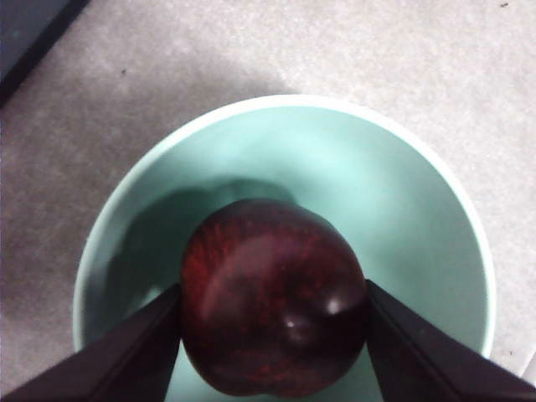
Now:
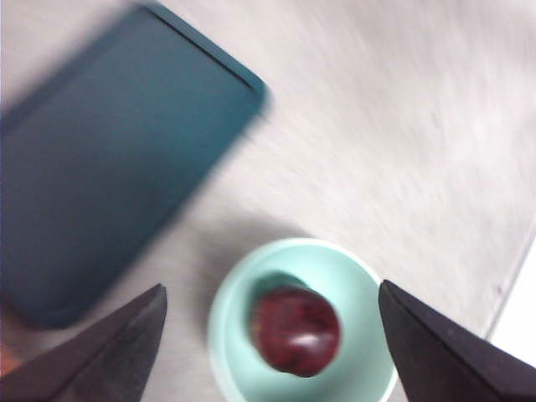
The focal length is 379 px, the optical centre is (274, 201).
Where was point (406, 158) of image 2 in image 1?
out of view
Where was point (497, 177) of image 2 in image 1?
out of view
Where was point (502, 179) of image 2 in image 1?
out of view
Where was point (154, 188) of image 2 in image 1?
out of view
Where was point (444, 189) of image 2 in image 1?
out of view
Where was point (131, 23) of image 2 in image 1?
out of view
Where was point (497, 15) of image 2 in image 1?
out of view
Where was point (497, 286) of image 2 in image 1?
out of view
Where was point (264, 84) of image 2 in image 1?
out of view
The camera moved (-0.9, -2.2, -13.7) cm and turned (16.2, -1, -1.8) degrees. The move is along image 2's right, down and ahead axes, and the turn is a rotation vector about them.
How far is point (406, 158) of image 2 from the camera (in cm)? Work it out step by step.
Match in image 1: out of view, so can't triangulate
Depth by eye: about 34.5 cm
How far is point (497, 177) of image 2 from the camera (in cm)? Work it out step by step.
Match in image 1: out of view, so can't triangulate
Depth by eye: about 35.3 cm
